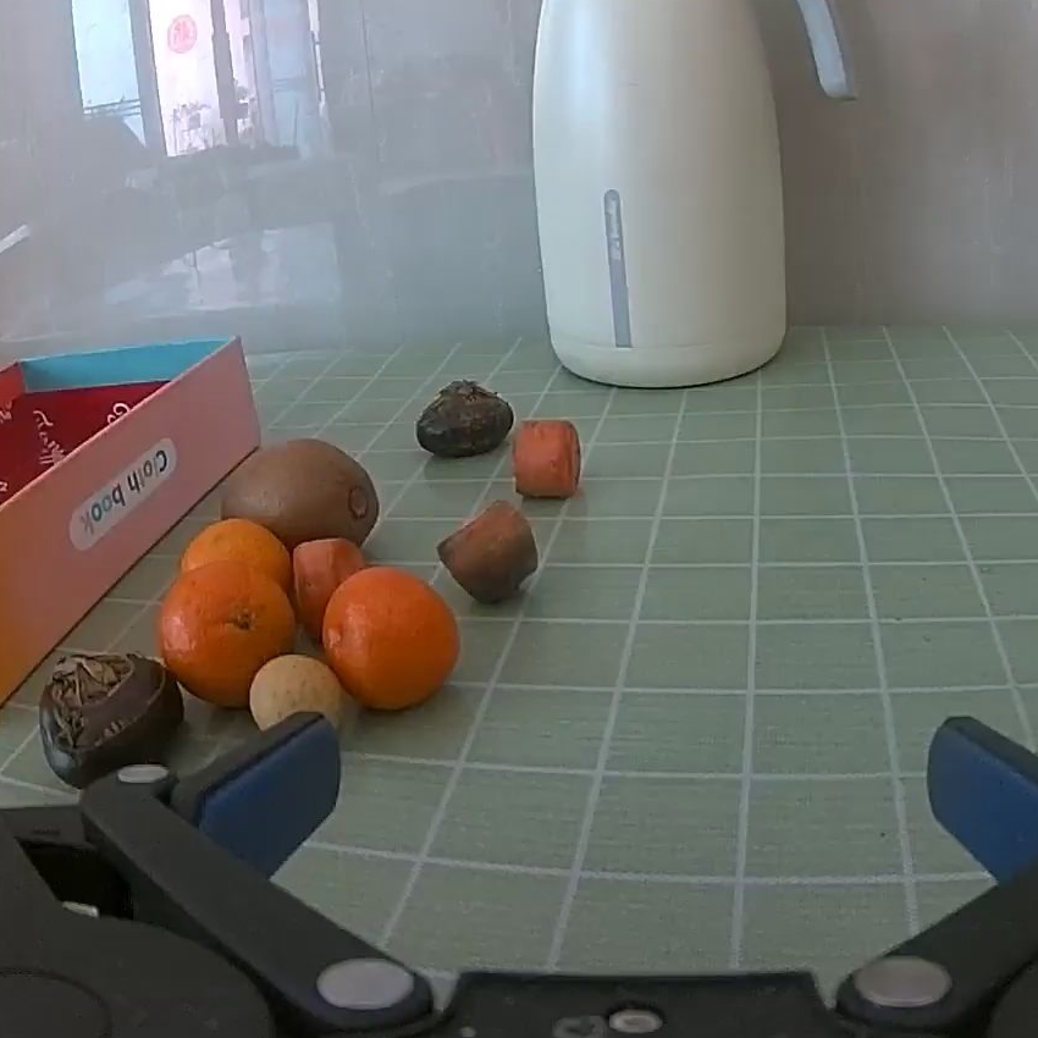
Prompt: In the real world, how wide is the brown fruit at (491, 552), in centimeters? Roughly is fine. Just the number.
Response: 3

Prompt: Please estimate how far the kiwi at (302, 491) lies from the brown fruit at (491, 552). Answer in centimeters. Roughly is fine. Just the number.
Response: 8

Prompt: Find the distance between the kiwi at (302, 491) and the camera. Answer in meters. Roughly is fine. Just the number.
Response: 0.30

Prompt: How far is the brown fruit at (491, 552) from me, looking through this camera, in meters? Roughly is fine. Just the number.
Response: 0.28

